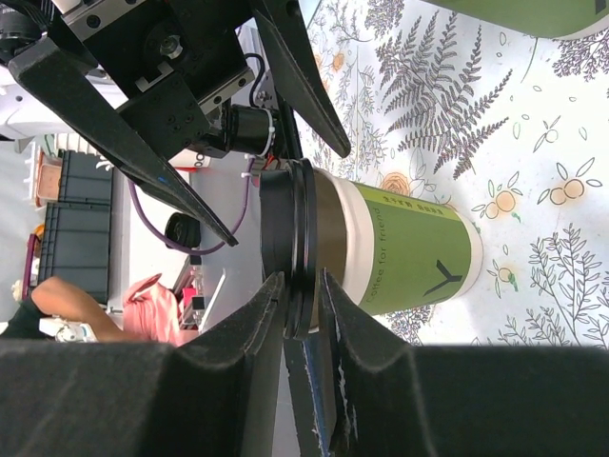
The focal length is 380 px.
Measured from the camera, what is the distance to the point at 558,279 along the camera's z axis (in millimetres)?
191

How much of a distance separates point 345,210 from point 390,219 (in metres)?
0.030

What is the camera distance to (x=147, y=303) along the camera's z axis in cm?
107.0

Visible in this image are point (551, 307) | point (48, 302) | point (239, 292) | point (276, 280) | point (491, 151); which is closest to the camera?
point (276, 280)

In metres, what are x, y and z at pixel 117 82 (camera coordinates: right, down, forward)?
(-0.100, -0.080, 0.198)

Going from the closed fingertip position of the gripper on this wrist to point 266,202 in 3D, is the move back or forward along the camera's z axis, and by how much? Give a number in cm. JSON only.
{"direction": "forward", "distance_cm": 2.0}

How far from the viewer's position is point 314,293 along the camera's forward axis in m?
0.156

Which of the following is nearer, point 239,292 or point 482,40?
point 482,40

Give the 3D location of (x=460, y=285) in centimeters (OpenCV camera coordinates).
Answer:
(9.2, 3.1, 22.1)

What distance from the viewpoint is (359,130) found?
350 mm

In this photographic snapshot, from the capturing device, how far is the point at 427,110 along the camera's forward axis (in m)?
0.275

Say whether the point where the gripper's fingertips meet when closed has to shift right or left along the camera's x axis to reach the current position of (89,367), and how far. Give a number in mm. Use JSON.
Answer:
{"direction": "left", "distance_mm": 18}

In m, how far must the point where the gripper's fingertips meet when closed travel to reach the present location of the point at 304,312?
0.017

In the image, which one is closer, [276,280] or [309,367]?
[276,280]

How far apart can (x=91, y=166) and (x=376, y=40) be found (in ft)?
8.162

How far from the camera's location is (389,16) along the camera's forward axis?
31.9cm

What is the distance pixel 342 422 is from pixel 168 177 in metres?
0.147

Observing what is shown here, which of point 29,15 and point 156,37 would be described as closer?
point 156,37

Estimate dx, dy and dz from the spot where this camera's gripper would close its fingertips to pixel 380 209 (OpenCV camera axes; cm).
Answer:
(3.8, -3.0, 3.5)

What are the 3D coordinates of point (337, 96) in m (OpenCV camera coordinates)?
(0.034, -0.141, 0.386)

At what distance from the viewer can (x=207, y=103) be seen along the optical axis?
9.27 inches

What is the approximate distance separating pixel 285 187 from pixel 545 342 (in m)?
0.159

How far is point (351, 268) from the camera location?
0.539 ft

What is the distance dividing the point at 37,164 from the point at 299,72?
8.778 ft

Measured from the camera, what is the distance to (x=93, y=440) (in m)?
0.029

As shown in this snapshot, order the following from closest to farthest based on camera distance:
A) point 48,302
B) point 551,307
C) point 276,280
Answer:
point 276,280, point 551,307, point 48,302

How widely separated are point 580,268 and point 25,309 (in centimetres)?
136.6
